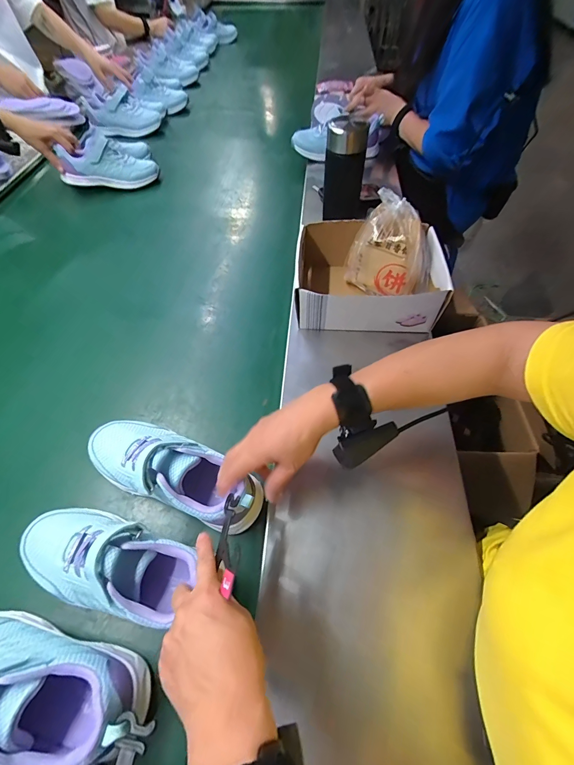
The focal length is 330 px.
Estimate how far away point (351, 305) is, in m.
0.517
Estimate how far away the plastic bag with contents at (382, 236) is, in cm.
54.6
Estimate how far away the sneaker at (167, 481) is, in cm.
39.6
